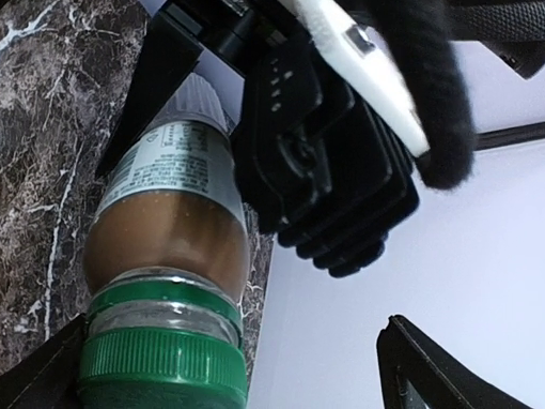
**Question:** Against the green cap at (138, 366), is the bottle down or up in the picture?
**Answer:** up

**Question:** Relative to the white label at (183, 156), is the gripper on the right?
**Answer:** yes

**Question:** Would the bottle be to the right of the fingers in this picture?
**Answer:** no

